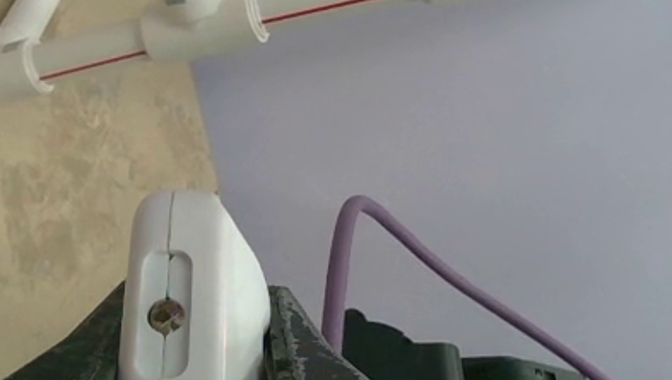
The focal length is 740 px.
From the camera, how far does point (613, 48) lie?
2.633 feet

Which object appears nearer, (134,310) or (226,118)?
(134,310)

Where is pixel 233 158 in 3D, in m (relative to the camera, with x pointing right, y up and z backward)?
(-0.125, 0.038, -0.868)

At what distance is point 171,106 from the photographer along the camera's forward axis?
2.355 ft

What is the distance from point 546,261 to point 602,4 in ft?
0.915

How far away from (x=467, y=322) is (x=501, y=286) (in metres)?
0.057

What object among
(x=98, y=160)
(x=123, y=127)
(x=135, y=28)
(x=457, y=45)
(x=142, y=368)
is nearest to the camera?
(x=142, y=368)

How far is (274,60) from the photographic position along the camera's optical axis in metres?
0.847

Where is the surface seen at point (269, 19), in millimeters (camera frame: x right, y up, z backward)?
(-35, 86, -367)

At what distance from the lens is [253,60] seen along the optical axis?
85.0 centimetres

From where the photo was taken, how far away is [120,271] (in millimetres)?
554

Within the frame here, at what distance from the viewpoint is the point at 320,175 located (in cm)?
85.9

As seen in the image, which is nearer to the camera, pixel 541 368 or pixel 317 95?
pixel 541 368

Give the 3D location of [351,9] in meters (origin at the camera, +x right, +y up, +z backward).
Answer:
(0.006, 0.089, -0.362)

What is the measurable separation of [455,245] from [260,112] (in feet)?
0.885

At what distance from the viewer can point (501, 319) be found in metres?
0.854

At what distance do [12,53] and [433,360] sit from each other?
0.913 feet

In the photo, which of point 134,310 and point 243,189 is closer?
point 134,310

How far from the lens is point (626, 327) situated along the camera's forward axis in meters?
0.842

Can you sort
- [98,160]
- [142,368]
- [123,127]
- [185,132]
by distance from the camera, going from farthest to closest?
[185,132], [123,127], [98,160], [142,368]

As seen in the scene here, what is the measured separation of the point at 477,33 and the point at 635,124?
0.189 metres

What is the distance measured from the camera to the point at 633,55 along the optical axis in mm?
801

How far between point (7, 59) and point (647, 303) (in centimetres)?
70.7
